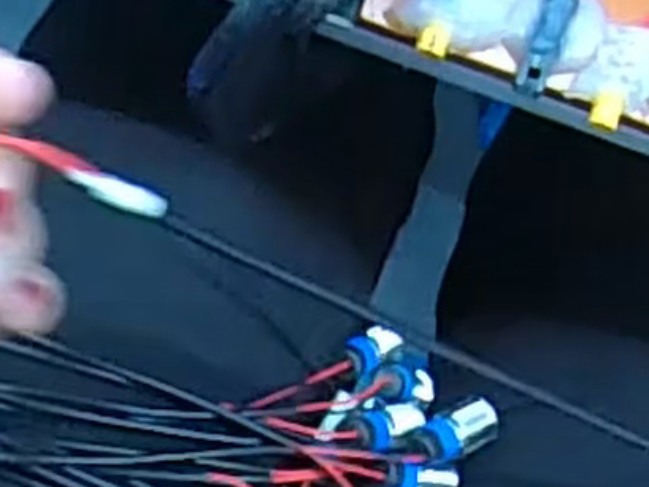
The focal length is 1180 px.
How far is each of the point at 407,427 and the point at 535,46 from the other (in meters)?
0.215

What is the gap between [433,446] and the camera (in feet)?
1.477

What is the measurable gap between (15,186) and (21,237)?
11mm

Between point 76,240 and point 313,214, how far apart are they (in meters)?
0.090

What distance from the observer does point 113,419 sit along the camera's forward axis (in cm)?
41.3

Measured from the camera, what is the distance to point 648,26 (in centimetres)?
28.2

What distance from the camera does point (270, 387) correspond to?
442 mm

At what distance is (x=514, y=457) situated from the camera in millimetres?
460

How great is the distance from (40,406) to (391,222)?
0.173 meters

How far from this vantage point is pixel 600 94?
28.0cm

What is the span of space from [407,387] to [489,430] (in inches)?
1.51

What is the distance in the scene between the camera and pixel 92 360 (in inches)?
16.30

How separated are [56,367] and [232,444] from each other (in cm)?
6.6

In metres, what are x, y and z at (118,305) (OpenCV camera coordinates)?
(-0.071, 0.021, 0.418)

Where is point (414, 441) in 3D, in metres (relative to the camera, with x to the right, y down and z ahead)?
(0.034, 0.075, 0.450)

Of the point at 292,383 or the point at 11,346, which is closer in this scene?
the point at 11,346

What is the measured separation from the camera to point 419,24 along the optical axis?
0.923ft

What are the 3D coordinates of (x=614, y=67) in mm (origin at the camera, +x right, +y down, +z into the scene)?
(70, -42, 280)

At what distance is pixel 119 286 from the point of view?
1.378 feet
